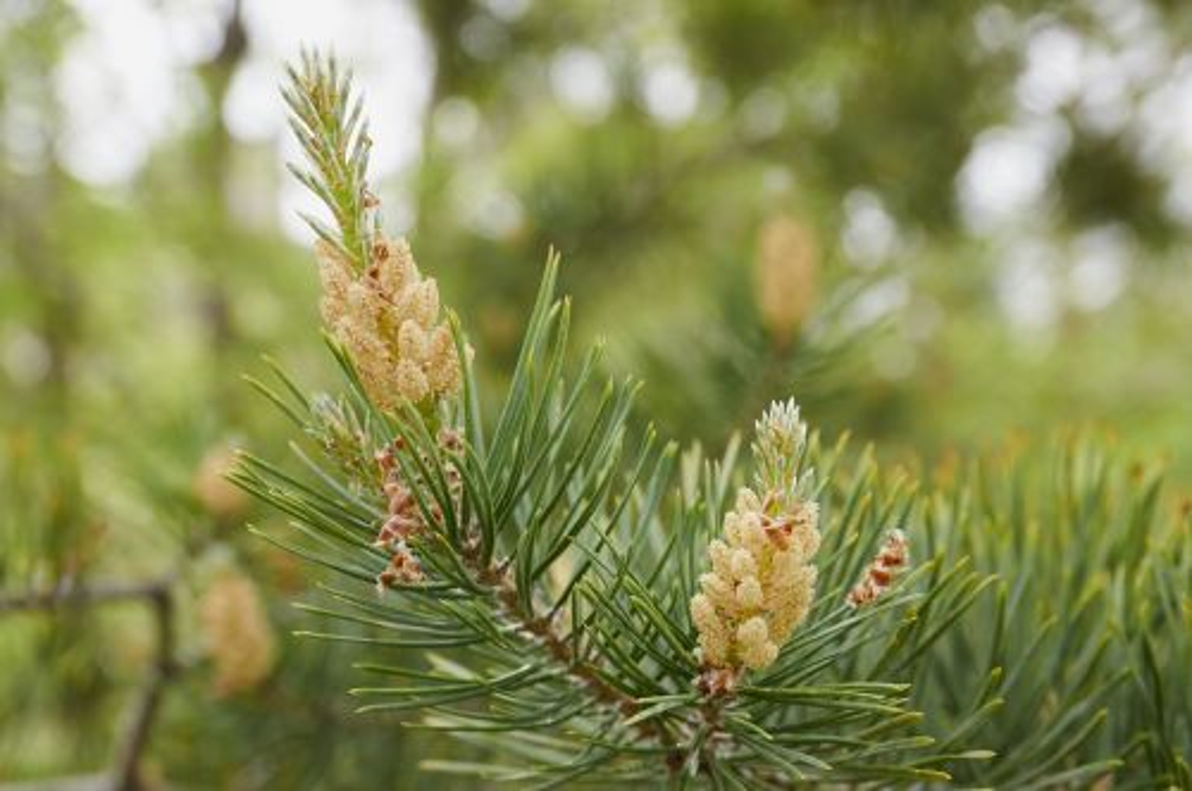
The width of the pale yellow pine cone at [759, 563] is 2.0cm.
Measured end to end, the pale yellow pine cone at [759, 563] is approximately 5.1cm.
